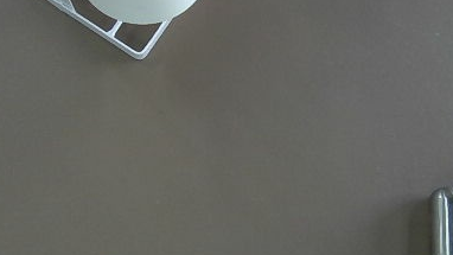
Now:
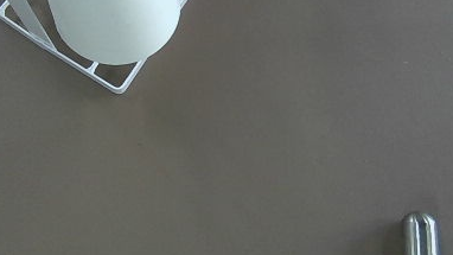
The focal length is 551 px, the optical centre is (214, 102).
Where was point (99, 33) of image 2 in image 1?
out of view
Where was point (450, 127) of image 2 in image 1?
out of view
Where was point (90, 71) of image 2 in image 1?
[111, 35]
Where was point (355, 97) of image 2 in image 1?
[384, 69]
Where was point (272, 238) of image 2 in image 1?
[295, 211]
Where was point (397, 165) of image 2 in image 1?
[426, 140]
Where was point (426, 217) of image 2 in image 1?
out of view
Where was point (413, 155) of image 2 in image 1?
[442, 130]
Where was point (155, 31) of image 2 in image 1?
out of view
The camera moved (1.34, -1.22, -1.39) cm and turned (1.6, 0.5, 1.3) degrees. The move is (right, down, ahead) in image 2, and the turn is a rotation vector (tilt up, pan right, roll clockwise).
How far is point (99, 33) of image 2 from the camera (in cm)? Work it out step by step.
Same point in image 1: out of view, so can't triangulate
Estimated depth ≈ 29.2 cm
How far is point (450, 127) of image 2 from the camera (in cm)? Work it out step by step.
Same point in image 1: out of view, so can't triangulate
Estimated depth ≈ 42.1 cm
